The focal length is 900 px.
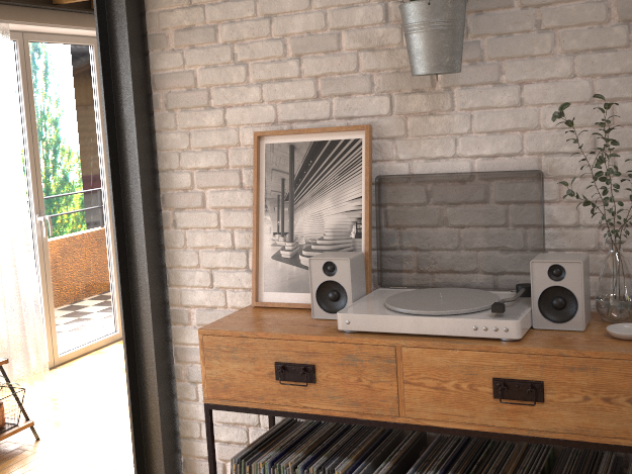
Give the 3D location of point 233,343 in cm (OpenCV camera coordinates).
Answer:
(-25, 31, 265)

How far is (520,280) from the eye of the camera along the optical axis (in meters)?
2.71

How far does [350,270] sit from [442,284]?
32 cm

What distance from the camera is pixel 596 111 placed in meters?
2.59

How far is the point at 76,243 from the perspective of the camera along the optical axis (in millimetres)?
6209

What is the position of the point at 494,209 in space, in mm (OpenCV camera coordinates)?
(534, -83, 2726)

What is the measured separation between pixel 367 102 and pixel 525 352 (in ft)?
3.19

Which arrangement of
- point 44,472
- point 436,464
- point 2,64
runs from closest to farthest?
point 436,464 → point 44,472 → point 2,64

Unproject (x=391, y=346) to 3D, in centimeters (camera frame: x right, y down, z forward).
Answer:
(20, 29, 245)

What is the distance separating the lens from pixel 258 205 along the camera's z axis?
2.97 meters

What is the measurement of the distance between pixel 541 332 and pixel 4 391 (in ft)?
12.1

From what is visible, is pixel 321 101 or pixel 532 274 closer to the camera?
pixel 532 274

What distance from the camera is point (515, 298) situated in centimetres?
249

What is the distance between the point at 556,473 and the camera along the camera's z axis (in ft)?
8.33

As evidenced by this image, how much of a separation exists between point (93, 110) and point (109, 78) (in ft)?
11.0

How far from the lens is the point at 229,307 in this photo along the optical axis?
10.4 feet

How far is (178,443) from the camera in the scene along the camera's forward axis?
3.37 m

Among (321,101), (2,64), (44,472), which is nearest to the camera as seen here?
(321,101)

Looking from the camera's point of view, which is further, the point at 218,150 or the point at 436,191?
the point at 218,150

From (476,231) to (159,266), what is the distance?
117 cm

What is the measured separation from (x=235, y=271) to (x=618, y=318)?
1.29 m

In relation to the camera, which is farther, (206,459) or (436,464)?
(206,459)

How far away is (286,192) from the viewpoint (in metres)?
2.94
